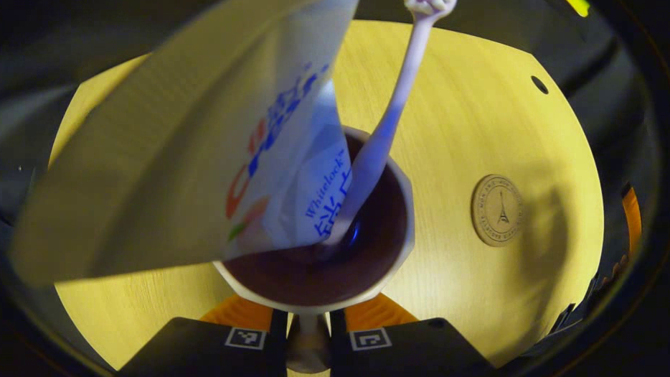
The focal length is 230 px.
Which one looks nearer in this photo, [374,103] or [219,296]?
[219,296]

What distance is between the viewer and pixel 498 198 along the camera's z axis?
0.21 metres

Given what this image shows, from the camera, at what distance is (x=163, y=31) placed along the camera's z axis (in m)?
0.18

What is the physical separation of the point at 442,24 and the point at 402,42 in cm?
12.5

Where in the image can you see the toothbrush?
(409,72)

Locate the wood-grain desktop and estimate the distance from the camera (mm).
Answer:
(463,121), 230 mm

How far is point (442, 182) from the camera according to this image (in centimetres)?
21.0

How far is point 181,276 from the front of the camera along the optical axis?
0.17m

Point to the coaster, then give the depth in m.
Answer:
(498, 209), 0.209 m

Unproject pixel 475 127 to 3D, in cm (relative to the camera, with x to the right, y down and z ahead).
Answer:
(17.1, -7.7, 23.0)

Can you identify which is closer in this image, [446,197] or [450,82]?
[446,197]

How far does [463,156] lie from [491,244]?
11.2cm

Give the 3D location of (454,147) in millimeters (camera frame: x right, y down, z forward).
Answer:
(129, -46, 220)

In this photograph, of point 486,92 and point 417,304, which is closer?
point 417,304

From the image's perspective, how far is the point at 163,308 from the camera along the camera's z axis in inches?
6.01

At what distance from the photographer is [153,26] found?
0.528 ft

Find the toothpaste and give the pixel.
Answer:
(227, 136)

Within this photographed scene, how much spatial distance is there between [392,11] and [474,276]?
1.323 feet

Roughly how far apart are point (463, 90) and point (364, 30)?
6.55 inches

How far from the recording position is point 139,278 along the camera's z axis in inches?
6.11

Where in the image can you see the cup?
(323, 290)

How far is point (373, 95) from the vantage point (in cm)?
22.4
